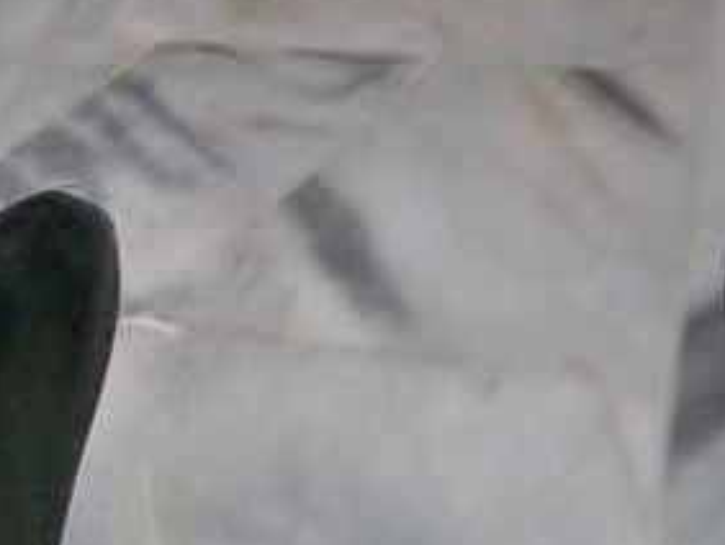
Relative to the camera, the spot at pixel column 559, row 55 sits at a depth of 99 cm.
Measured point to point, the spot at pixel column 690, row 168 and the spot at pixel column 674, row 55 are 13 cm apart.
Straight-line distance, the spot at pixel column 502, row 271 to the spot at pixel column 106, row 302: 79 cm.
In camera coordinates, the spot at pixel column 690, row 168 has a depth of 91 cm.
As far as I can tell, the spot at pixel column 389, row 320 is 87 cm from the camera.
